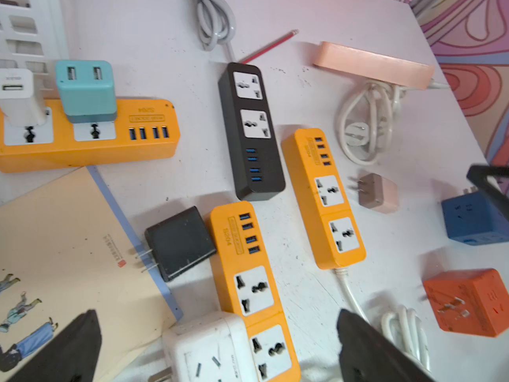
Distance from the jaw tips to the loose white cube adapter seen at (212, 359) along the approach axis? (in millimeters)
53
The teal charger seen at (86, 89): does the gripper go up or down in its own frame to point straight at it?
up
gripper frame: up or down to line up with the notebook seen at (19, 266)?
down
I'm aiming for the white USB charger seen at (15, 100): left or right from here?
left
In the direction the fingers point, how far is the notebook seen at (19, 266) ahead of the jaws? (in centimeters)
9.7
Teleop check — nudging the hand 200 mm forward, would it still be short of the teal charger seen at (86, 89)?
no
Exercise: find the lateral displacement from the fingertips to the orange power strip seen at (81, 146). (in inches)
4.6 left
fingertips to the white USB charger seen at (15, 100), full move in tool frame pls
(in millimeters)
146 left / 49 up / 135 forward
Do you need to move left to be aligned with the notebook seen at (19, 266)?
yes
